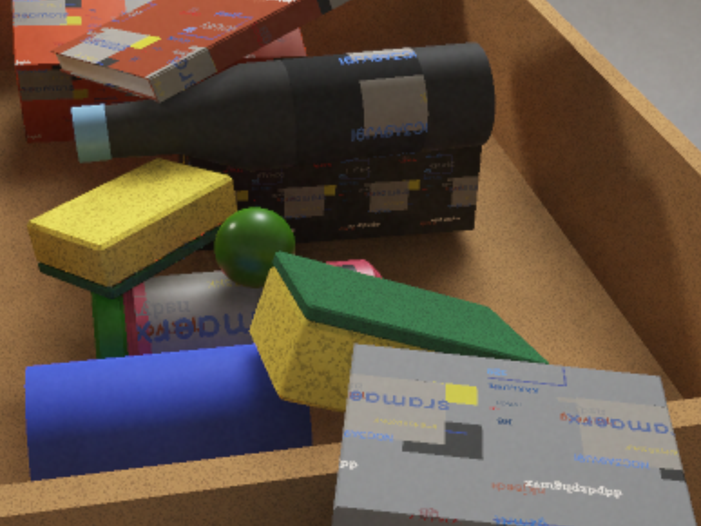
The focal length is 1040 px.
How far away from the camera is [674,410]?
0.387 meters

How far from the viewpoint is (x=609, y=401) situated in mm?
300

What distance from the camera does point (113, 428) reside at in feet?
1.315

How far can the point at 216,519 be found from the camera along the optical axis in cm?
34.8

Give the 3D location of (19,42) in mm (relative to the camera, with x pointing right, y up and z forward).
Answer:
(-223, 148, 706)

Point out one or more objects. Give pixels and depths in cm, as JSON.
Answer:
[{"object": "book", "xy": [250, 2], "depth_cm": 62.5}, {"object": "ball", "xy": [252, 245], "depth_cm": 49.4}]

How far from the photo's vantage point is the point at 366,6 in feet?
2.923

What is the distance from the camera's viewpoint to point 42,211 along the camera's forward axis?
681mm

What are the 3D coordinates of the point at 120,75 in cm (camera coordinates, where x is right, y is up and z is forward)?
(-13.2, 10.7, 60.0)

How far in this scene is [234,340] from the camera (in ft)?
1.672

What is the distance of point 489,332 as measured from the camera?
0.416 m
